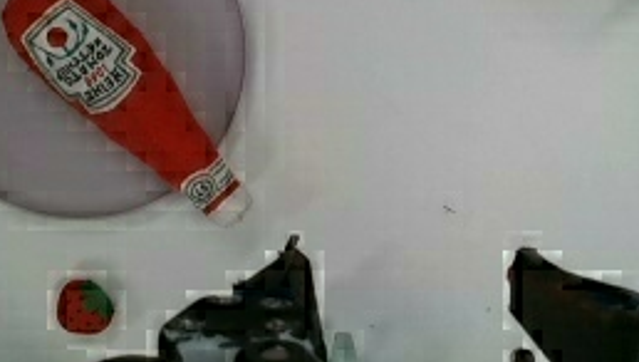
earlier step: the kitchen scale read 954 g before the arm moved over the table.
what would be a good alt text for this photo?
a ketchup bottle rests on a round plate, with a dark robot gripper in view over a pale surface.
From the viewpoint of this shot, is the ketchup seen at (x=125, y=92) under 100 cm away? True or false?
True
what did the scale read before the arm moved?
the scale read 954 g.
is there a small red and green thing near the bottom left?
yes, there's a small red and green thing down there.
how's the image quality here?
low resolution, with blocky compression artifacts
